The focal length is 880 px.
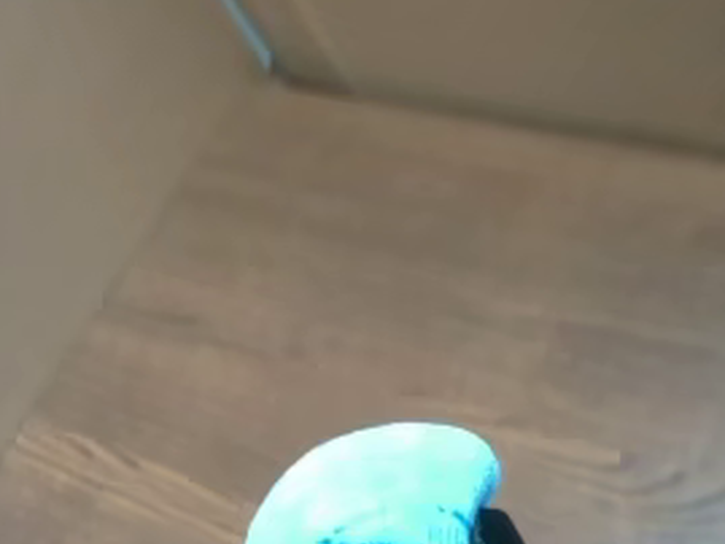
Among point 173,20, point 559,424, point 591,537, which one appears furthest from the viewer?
point 173,20

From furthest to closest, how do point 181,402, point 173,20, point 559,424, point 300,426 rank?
point 173,20, point 181,402, point 300,426, point 559,424

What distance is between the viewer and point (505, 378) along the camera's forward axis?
628 millimetres

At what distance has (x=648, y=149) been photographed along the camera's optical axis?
27.19 inches

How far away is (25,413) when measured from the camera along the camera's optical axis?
752 mm

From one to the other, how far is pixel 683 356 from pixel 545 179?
0.629ft

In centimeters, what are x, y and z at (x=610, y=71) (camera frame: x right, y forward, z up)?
(18.5, 63.1, 14.9)

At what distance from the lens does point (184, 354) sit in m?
0.732

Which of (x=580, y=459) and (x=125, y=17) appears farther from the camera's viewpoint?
(x=125, y=17)

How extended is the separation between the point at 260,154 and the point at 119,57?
152 millimetres

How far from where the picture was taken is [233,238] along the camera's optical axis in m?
0.781

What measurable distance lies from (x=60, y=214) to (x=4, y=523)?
0.794ft

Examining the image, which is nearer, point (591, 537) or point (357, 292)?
point (591, 537)

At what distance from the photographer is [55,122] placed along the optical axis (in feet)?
2.303

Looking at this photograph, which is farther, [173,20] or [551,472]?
[173,20]

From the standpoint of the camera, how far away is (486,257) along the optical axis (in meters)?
0.687

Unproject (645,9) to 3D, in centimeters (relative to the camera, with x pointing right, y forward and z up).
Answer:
(18.7, 55.6, 17.4)

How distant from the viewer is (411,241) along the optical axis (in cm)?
71.8

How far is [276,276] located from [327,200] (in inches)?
3.21

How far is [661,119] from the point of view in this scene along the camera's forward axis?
0.656 m

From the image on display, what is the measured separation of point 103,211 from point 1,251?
99mm

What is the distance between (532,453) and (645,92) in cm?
27.8

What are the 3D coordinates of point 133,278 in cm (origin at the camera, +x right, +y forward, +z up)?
(-19.8, 79.3, -0.5)
